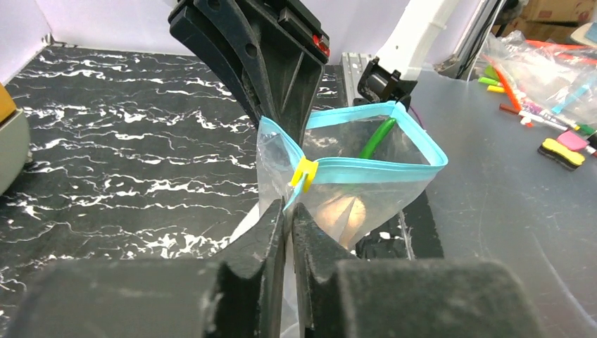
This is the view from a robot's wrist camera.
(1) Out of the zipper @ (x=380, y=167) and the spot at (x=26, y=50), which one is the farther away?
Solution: The spot at (x=26, y=50).
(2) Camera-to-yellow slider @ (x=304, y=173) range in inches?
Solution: 5.0 in.
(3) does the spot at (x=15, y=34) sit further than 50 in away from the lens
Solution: No.
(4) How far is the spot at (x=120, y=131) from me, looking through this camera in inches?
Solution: 22.2 in.
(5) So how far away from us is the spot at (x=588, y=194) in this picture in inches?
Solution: 21.4 in.
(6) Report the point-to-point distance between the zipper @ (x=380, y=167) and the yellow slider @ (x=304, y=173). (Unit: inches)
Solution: 2.2 in.
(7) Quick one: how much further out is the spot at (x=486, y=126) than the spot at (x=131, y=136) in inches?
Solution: 3.5 in.
